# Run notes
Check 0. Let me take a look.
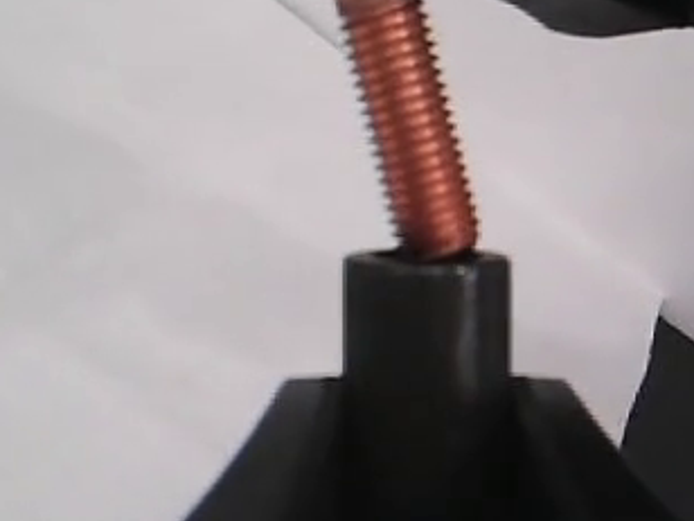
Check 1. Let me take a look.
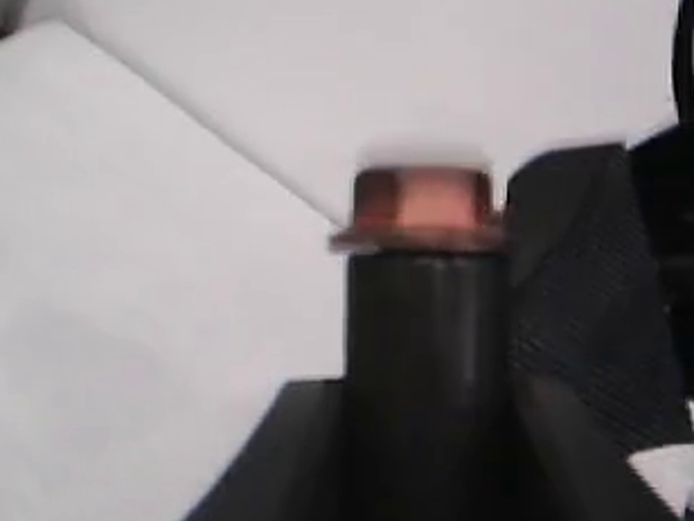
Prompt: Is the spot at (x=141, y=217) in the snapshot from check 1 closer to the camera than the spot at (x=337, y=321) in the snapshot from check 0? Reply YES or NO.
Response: NO

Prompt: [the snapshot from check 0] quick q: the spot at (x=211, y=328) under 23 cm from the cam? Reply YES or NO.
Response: NO

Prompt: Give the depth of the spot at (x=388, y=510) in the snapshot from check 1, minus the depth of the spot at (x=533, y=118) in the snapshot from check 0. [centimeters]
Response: -63.0 cm

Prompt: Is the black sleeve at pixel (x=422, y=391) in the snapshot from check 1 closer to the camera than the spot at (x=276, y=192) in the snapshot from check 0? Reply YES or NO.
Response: YES

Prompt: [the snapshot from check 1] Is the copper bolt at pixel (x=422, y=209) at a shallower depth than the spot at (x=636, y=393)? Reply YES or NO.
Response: YES

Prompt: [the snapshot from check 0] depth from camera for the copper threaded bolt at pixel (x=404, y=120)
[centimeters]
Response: 10.9 cm

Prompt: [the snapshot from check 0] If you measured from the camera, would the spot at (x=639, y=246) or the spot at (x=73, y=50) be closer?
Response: the spot at (x=73, y=50)

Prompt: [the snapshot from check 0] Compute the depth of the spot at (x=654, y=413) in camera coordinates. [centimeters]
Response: 67.0 cm

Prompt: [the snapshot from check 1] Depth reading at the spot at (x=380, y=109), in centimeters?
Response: 76.9 cm

